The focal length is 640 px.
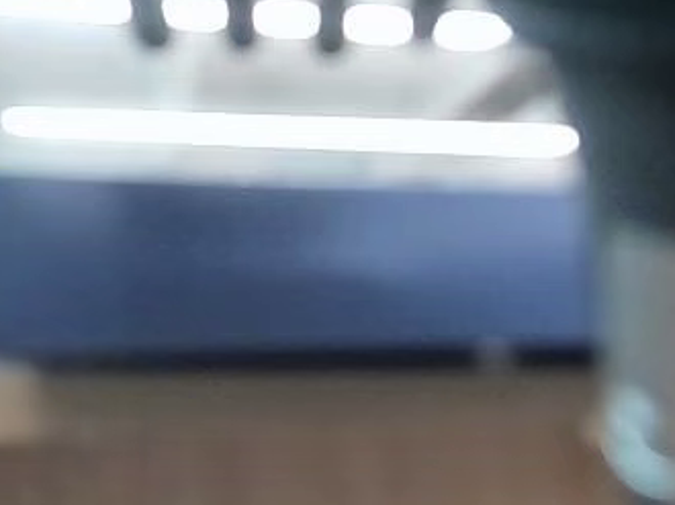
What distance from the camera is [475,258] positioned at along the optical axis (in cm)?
15.2

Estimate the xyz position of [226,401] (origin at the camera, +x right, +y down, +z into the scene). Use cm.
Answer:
(-2.7, 3.6, 15.1)

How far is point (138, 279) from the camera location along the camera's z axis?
134 mm

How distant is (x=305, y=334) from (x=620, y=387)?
6.3 centimetres

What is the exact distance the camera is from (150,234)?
13.8 centimetres

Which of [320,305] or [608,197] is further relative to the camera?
[320,305]

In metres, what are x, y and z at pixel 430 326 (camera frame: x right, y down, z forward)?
(0.021, 0.017, 0.144)

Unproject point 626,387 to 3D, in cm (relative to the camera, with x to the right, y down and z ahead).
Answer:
(5.5, 2.6, 12.4)

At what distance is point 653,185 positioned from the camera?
95 millimetres

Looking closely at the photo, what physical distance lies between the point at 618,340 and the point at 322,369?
67 millimetres

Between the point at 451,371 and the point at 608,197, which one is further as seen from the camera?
the point at 451,371

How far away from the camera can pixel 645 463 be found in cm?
13.0

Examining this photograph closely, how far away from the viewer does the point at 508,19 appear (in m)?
0.082

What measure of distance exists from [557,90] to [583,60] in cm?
1.9

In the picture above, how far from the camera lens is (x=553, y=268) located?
156 mm

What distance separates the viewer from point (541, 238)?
0.518 ft

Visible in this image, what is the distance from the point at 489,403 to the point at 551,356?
0.019 m

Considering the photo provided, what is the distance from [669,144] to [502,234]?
6.7cm

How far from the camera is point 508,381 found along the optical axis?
16.2cm

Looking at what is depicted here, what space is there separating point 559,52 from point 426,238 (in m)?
0.074
